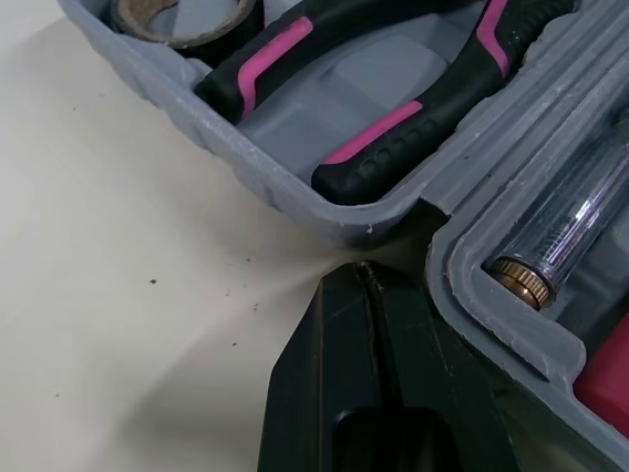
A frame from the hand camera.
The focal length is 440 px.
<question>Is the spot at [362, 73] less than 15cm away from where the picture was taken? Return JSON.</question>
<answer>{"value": true}</answer>
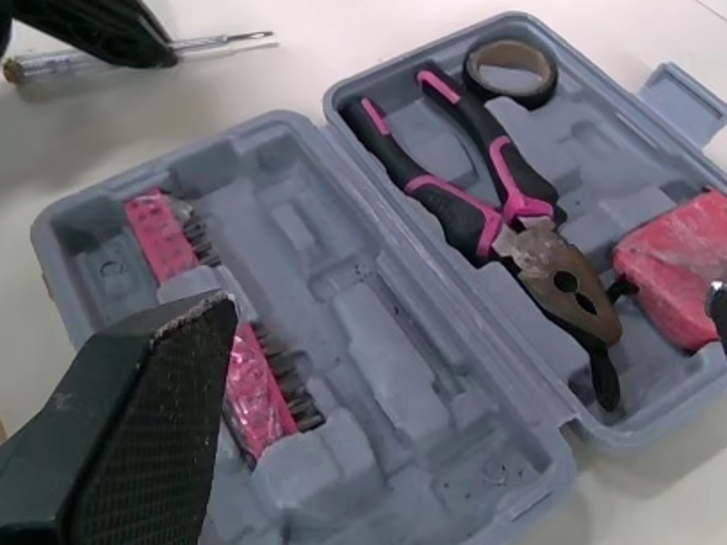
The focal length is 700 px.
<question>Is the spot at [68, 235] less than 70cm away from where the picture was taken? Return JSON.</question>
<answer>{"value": true}</answer>
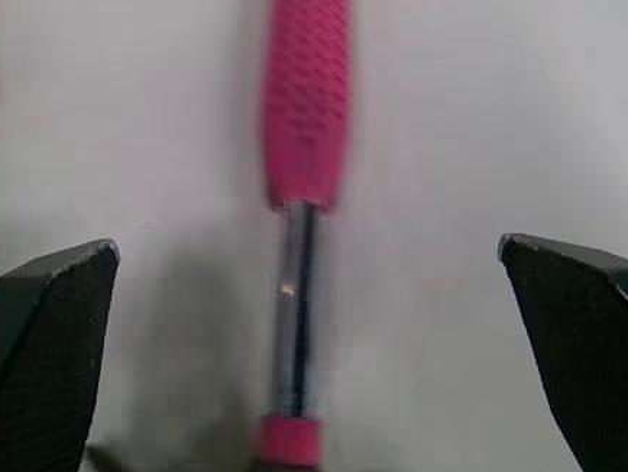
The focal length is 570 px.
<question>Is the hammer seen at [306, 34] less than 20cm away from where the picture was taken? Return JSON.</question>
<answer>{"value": true}</answer>
